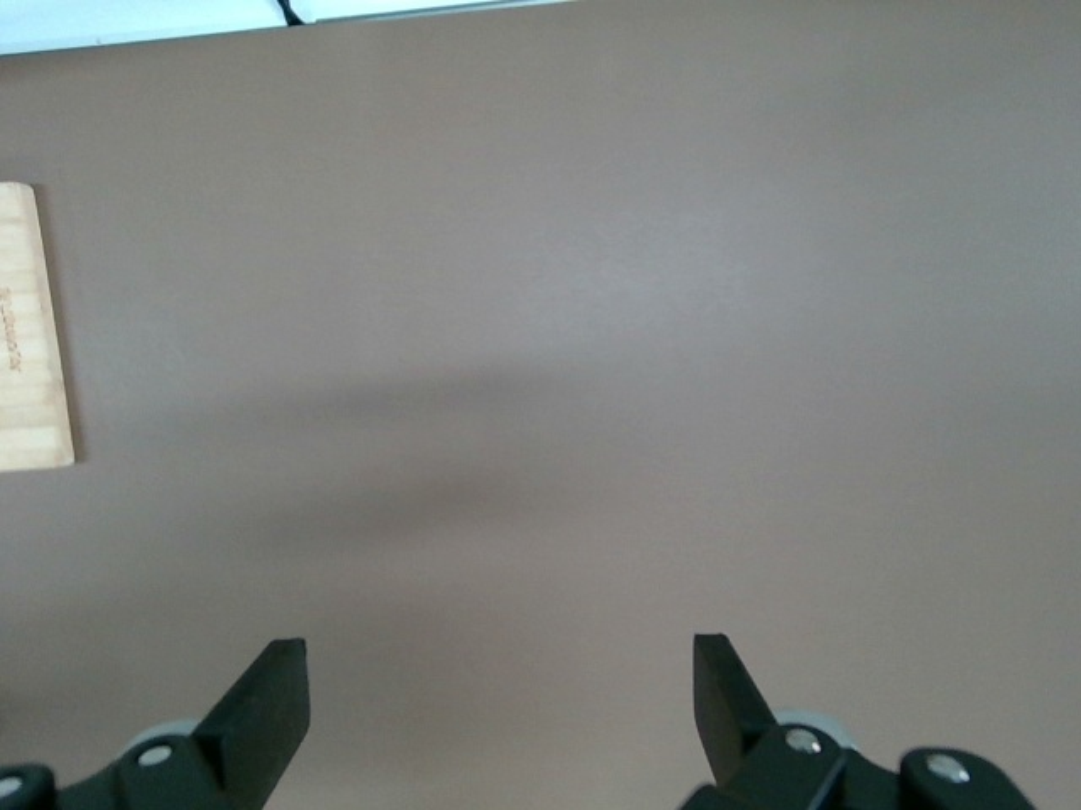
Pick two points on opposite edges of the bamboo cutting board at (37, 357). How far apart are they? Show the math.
True size ≈ 21.1 cm
Endpoints: (37, 220), (37, 468)
Size in the image = 468 − 220 = 248 px
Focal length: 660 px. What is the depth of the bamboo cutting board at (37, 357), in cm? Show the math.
Distance = focal length × true size / size in the image = 660 × 21.1 / 248 = 56.2 cm
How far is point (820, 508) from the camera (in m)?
0.58
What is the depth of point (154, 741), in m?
0.11
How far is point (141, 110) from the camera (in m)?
0.54
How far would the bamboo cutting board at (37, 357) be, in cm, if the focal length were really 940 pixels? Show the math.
Distance = focal length × true size / size in the image = 940 × 21.1 / 248 = 80.0 cm
